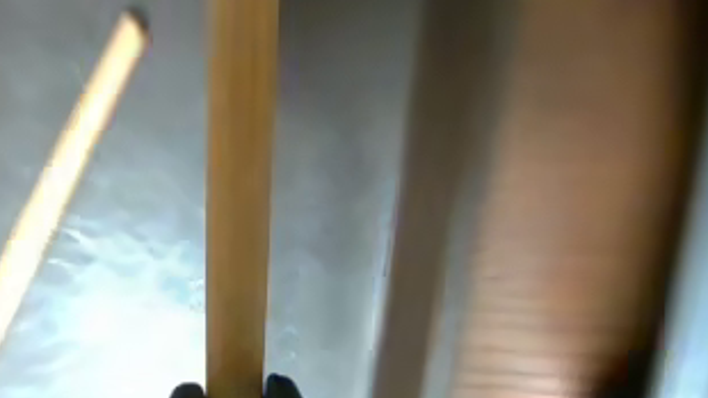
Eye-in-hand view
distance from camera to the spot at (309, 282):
0.166 metres
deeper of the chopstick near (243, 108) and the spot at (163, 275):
the spot at (163, 275)
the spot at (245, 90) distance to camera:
0.071 metres
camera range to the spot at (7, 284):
0.159 metres
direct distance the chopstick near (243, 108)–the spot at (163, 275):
0.100 metres
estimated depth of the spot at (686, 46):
0.159 metres
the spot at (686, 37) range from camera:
0.159 metres
